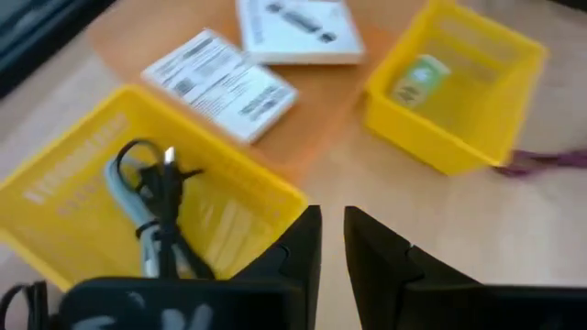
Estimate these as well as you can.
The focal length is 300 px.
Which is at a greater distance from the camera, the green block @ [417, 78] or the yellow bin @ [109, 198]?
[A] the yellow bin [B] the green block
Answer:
B
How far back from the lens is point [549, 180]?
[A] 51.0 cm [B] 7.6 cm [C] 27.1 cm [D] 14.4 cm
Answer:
C
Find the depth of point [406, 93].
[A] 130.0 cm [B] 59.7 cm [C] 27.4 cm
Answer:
C
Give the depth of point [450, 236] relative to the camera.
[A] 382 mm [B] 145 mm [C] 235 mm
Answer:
C
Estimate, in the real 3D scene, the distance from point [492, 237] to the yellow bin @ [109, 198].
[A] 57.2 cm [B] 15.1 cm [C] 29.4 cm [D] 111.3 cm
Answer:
C
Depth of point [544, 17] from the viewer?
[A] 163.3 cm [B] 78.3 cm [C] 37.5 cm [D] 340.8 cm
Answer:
C
